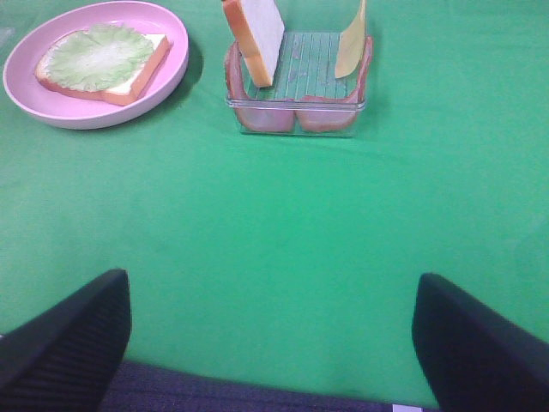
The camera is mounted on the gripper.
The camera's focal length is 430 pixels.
Input: Forward gap along the gripper's pointing direction between gripper tips and the tray at x=296, y=117? Give it in cm. No need to be exact. Number only.
Output: 32
Input: State whether the tray at x=296, y=117 appears left or right of the gripper.
Output: right
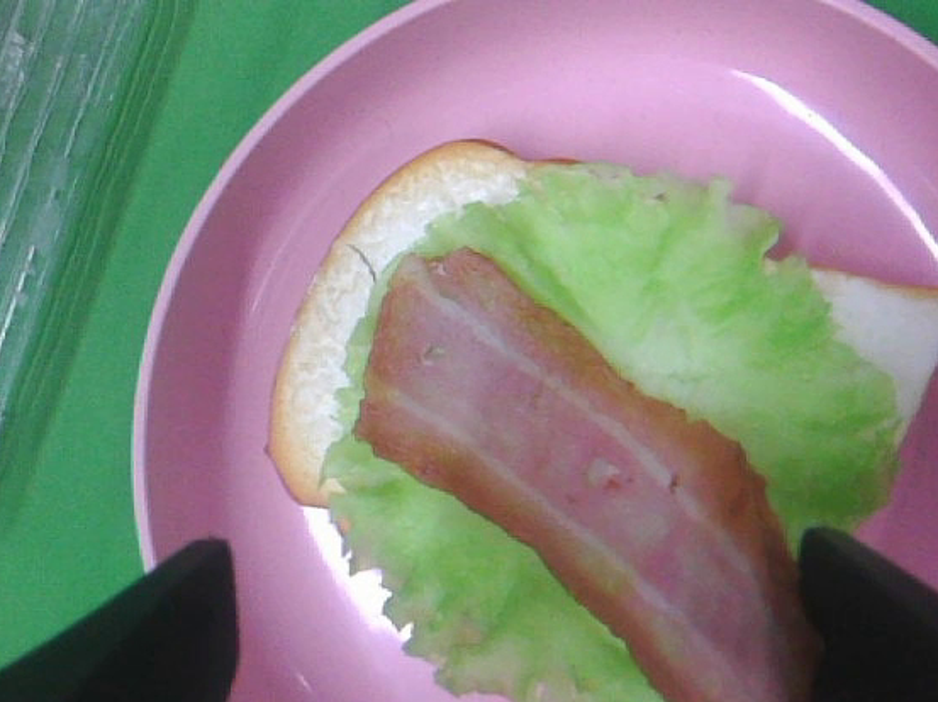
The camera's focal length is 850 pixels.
Input: Forward gap along the gripper's pointing direction between gripper tips and the lettuce at x=711, y=324? Give it in cm. No need to be exact. Number only.
Output: 7
Input: State whether the lettuce at x=711, y=324 appears left or right of the gripper.
Output: right
